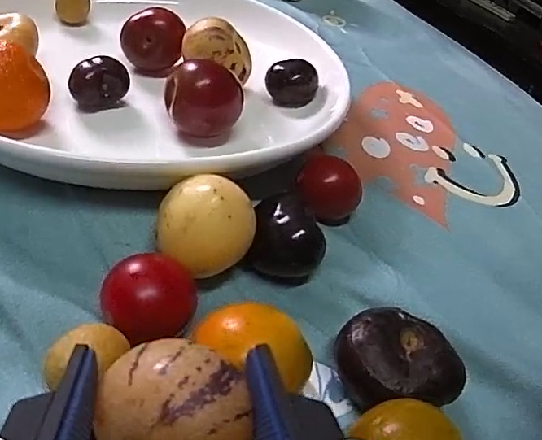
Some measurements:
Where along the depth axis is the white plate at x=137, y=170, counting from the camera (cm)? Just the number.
17.8

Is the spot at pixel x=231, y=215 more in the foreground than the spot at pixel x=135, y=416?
no

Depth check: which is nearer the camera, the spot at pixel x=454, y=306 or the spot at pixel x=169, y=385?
spot at pixel x=169, y=385

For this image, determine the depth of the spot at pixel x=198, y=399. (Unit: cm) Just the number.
10.1

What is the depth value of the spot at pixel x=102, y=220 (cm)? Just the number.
19.4

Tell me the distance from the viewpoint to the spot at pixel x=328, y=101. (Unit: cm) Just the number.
27.6

